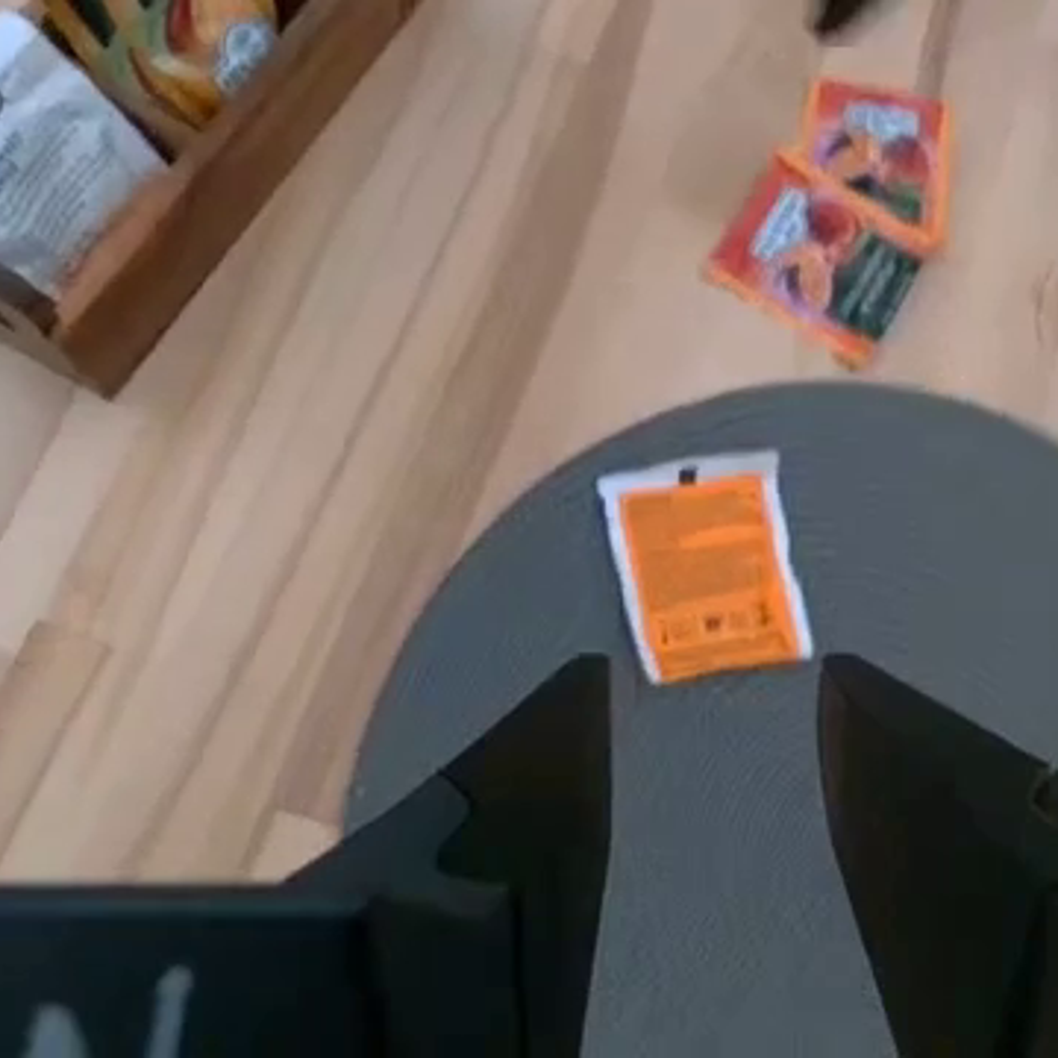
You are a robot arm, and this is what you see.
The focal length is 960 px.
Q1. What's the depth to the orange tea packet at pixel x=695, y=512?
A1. 0.350 meters from the camera.

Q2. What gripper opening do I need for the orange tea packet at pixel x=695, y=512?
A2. Somewhere near 0.063 meters.

